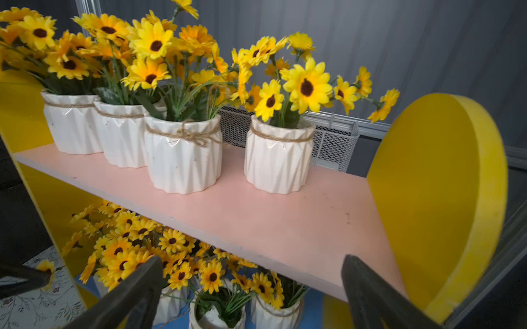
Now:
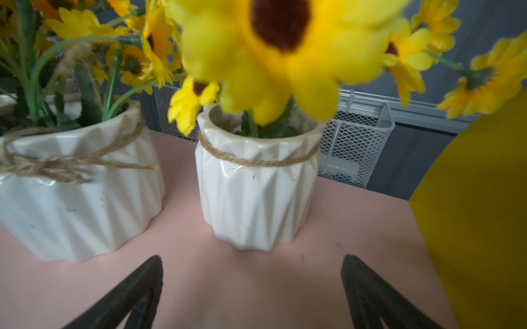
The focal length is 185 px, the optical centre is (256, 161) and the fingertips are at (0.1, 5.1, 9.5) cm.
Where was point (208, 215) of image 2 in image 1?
[252, 174]
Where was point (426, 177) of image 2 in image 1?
[373, 162]
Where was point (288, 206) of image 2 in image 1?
[298, 165]
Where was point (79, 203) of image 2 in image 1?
[198, 157]
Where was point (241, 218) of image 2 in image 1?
[274, 171]
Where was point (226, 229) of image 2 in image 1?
[264, 180]
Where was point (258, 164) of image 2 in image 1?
[285, 140]
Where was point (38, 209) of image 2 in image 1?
[180, 159]
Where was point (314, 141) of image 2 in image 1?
[310, 131]
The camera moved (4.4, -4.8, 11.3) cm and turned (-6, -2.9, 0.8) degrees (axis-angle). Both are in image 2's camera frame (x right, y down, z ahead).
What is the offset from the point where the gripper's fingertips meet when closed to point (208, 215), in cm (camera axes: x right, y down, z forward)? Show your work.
Match in image 1: (252, 174)
Lens distortion: small
Without the rotation = (252, 174) rotated by (6, 2.9, -0.8) degrees = (261, 155)
Shift in y = 155 - 215 = -60 px
Pixels from centre = 155 - 161 = -6 px
Depth = (focal length * move down - pixels from centre * move ahead) / shift = (185 * (-4.8) - (-6) * 11.3) / (-60) = (-888 - (-67.8)) / (-60) = -820.2 / (-60) = 13.7 cm
Right of the camera: about -3.6 cm
Down from the camera: about 3.7 cm
Offset = (right, down, depth) - fingertips = (-3.6, 3.7, 13.7) - (0.1, 5.1, 9.5) = (-3.7, -1.4, 4.2) cm
Between the fingers? no
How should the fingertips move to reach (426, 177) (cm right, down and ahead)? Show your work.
Match in image 1: (373, 162)
Lens distortion: small
Without the rotation = (373, 162) rotated by (6, 2.9, -0.8) degrees = (387, 140)
Shift in x = 387 - 426 = -39 px
Pixels from centre = 387 - 256 = 131 px
Depth = (focal length * move right - pixels from centre * move ahead) / shift = (185 * 4.4 - 131 * 11.3) / (-39) = (814 - 1480.3) / (-39) = -666.3 / (-39) = 17.1 cm
Right of the camera: about 15.8 cm
Down from the camera: about 1.3 cm
Offset = (right, down, depth) - fingertips = (15.8, 1.3, 17.1) - (0.1, 5.1, 9.5) = (15.7, -3.8, 7.6) cm
Between the fingers? no
